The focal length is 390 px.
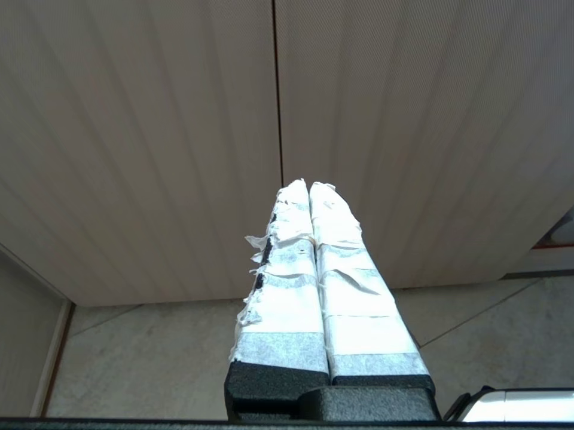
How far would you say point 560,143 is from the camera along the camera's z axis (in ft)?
1.51

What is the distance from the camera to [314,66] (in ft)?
1.14

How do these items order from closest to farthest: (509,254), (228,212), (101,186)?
(101,186), (228,212), (509,254)

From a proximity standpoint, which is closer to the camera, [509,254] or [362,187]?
[362,187]

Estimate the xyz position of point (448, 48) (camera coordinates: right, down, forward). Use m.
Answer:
(0.142, -0.146, 0.345)

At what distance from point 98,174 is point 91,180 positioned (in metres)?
0.02

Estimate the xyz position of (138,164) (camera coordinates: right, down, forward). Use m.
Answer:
(-0.168, -0.057, 0.436)

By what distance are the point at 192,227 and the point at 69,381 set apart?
46.6 centimetres

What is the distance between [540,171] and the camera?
504 millimetres

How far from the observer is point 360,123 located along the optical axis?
1.342ft

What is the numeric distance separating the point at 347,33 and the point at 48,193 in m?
0.39

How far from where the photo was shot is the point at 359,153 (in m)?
0.45

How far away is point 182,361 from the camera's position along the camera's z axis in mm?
760

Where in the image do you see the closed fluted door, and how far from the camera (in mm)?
[131,150], 418 mm

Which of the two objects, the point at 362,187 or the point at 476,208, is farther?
the point at 476,208

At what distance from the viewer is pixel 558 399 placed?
0.48 meters

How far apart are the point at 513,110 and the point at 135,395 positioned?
0.76 metres

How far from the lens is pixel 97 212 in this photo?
0.51m
